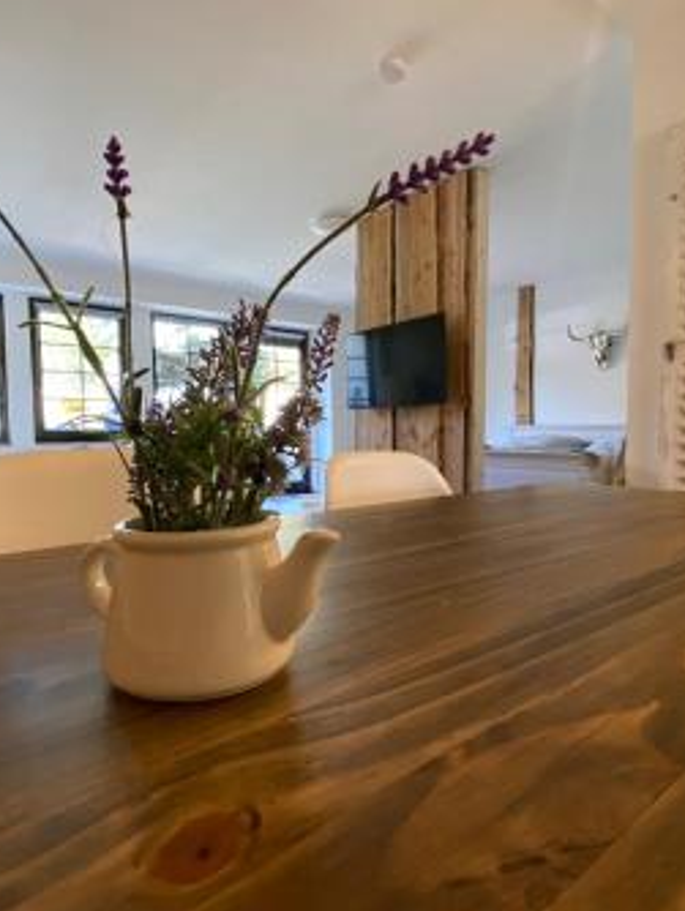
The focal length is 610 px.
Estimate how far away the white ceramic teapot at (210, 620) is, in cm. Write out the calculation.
Opposite edges: (83, 578), (323, 578)
Actual size ≈ 14.2 cm
Size in the image = 323 − 83 = 240 px
Depth = focal length × actual size / size in the image = 610 × 14.2 / 240 = 36.1 cm
